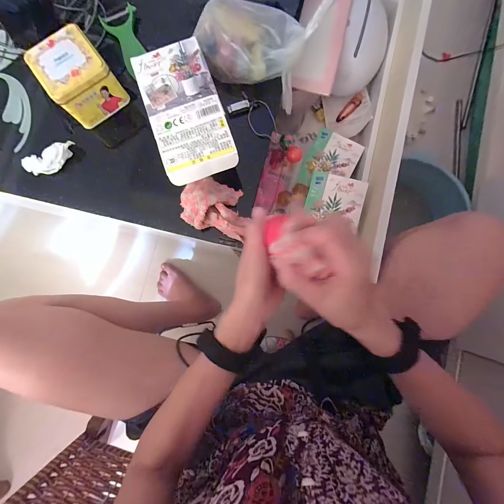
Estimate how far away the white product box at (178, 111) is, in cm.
34.6
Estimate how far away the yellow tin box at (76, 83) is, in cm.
37.7
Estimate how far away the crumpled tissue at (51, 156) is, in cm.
38.9
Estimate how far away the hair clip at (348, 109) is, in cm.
54.4
